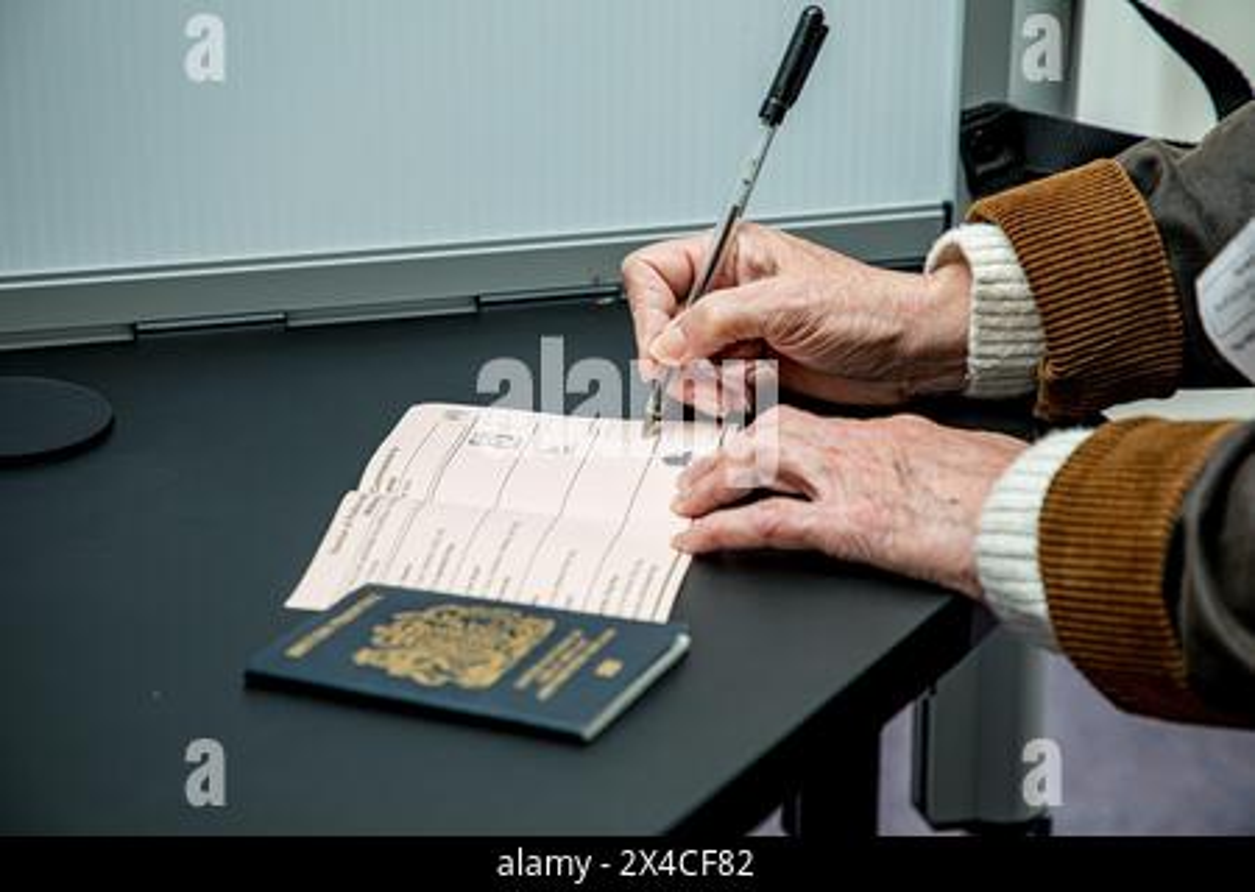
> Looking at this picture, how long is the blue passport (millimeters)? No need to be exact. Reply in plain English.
It measures roughly 127 mm.
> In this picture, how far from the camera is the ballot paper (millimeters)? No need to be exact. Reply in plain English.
The ballot paper sits about 946 mm away.
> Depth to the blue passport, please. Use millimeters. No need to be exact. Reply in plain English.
Its depth is about 834 mm.
